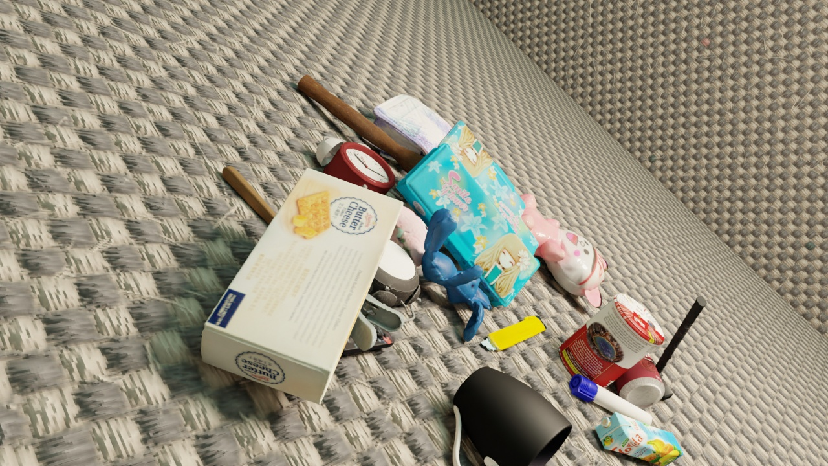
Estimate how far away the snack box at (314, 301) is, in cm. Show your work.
Edges: (386, 195), (264, 384)
Physical span ≈ 20.0 cm
Span in pixels = √((386 − 264)² + (384 − 195)²) = 225 px
Focal length ≈ 590 px
Distance from the camera = focal length × physical span ÷ span in pixels = 590 × 20.0 ÷ 225 = 52.4 cm
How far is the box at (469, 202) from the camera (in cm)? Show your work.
Edges: (427, 154), (530, 278)
Physical span ≈ 22.9 cm
Span in pixels = √((530 − 427)² + (278 − 154)²) = 161 px
Distance from the camera = focal length × physical span ÷ span in pixels = 590 × 22.9 ÷ 161 = 83.9 cm
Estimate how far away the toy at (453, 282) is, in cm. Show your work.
Edges: (428, 224), (481, 321)
Physical span ≈ 13.7 cm
Span in pixels = √((481 − 428)² + (321 − 224)²) = 111 px
Distance from the camera = focal length × physical span ÷ span in pixels = 590 × 13.7 ÷ 111 = 72.8 cm
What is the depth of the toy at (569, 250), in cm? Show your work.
Edges: (520, 195), (604, 279)
Physical span ≈ 20.6 cm
Span in pixels = √((604 − 520)² + (279 − 195)²) = 119 px
Distance from the camera = focal length × physical span ÷ span in pixels = 590 × 20.6 ÷ 119 = 102.1 cm
